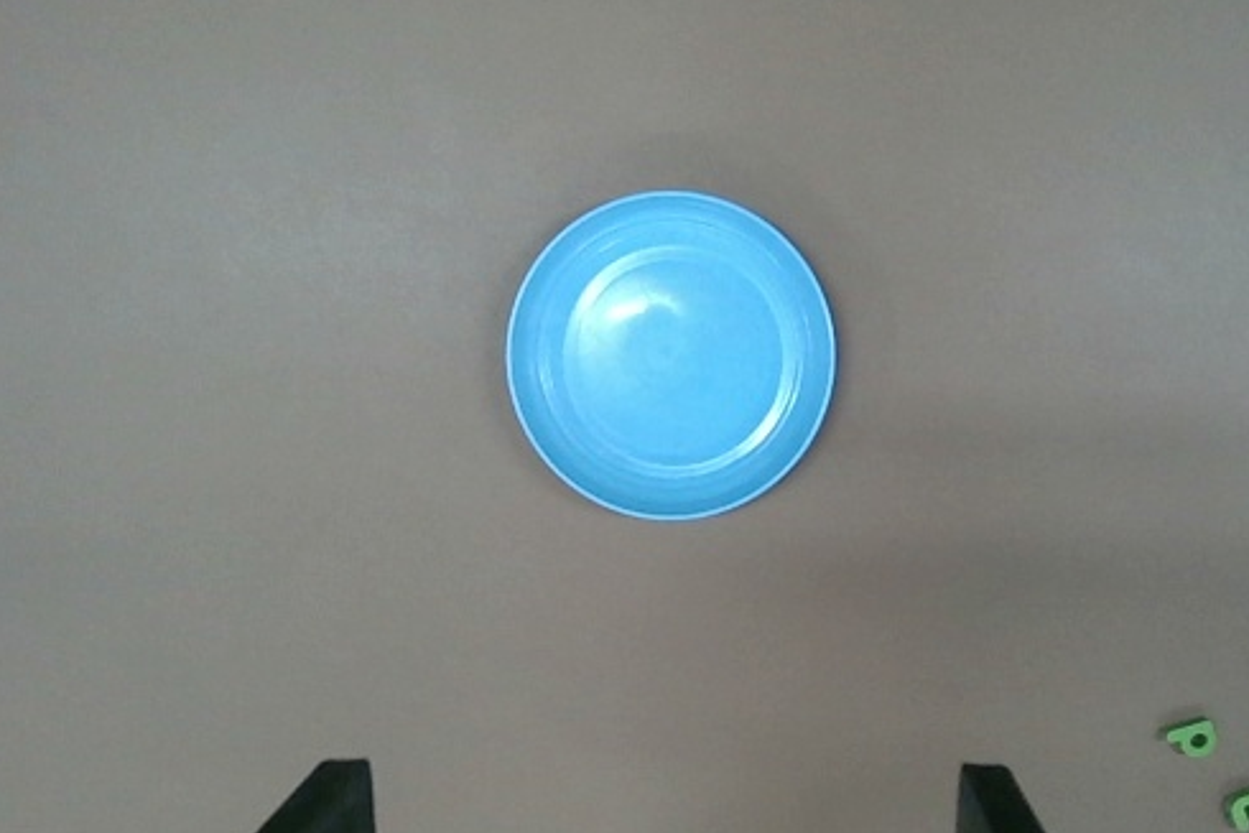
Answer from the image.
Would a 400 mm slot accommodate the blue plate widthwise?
yep
